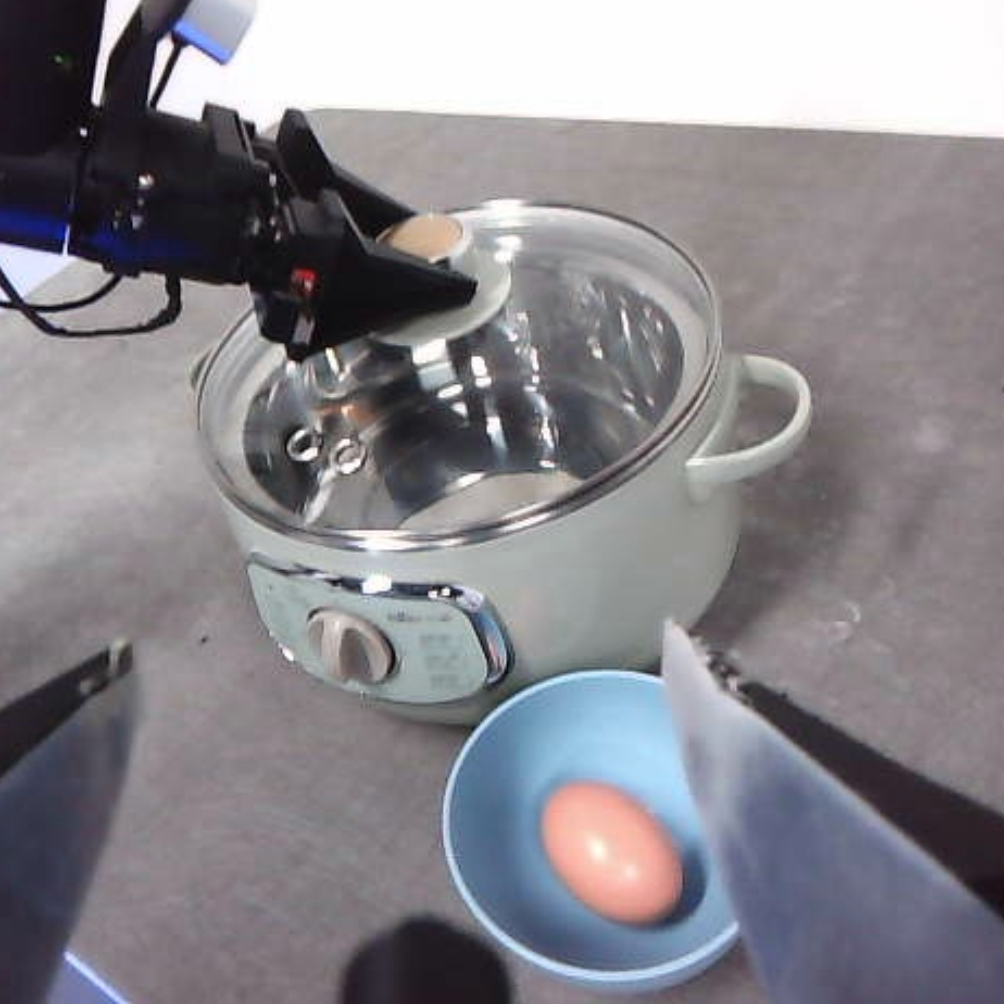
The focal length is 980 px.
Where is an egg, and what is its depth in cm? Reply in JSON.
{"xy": [611, 852], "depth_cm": 35.6}
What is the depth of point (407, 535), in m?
0.363
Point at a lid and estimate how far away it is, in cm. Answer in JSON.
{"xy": [568, 377], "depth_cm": 51.7}
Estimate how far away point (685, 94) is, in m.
0.844
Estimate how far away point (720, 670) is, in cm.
12.1
